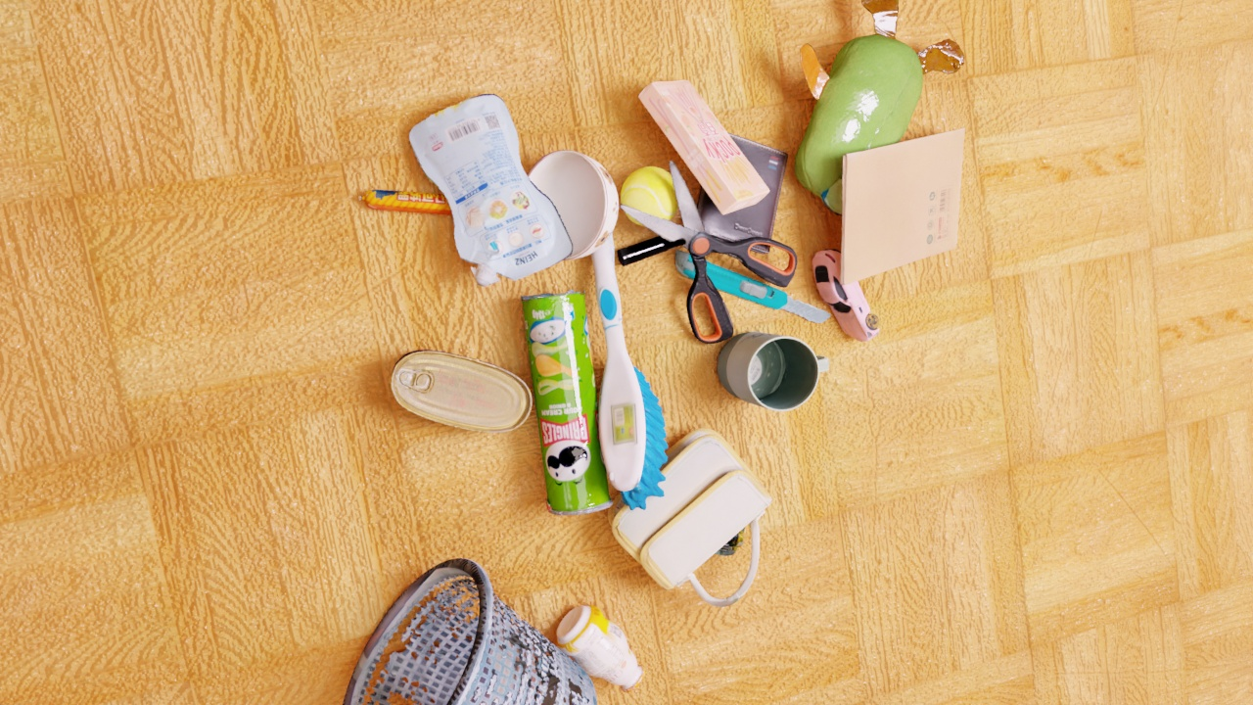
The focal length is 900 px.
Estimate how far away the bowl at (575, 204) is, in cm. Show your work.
Edges: (546, 155), (592, 253)
Actual size ≈ 11.5 cm
Apparent size = sqrt((592 - 546)^2 + (253 - 155)^2) = 108 px
Depth = focal length * actual size / apparent size = 900 * 11.5 / 108 = 95.8 cm
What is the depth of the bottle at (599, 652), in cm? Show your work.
Edges: (565, 614), (637, 682)
Actual size ≈ 11.2 cm
Apparent size = sqrt((637 - 565)^2 + (682 - 614)^2) = 99 px
Depth = focal length * actual size / apparent size = 900 * 11.2 / 99 = 101.8 cm
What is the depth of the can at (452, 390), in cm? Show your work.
Edges: (392, 374), (531, 411)
Actual size ≈ 15.2 cm
Apparent size = sqrt((531 - 392)^2 + (411 - 374)^2) = 144 px
Depth = focal length * actual size / apparent size = 900 * 15.2 / 144 = 95.0 cm
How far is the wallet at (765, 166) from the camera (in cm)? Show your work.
Edges: (751, 140), (730, 239)
Actual size ≈ 11.5 cm
Apparent size = sqrt((751 - 730)^2 + (239 - 140)^2) = 101 px
Depth = focal length * actual size / apparent size = 900 * 11.5 / 101 = 102.5 cm
